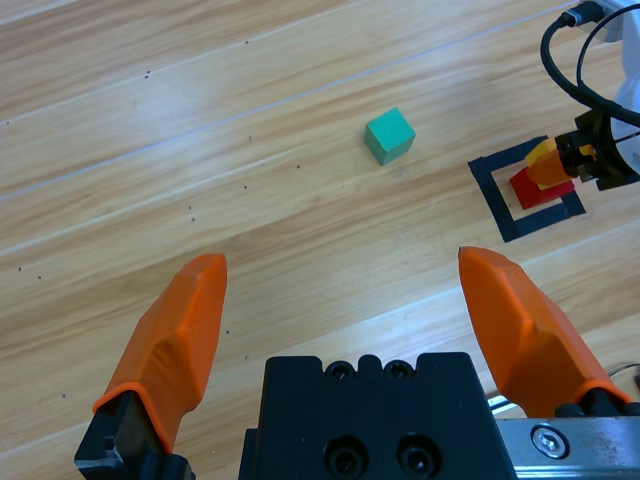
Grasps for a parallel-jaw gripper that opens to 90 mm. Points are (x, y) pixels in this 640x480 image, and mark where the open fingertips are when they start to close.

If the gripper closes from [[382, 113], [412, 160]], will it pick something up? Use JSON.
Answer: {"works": true}

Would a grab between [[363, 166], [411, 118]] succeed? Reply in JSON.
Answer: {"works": true}

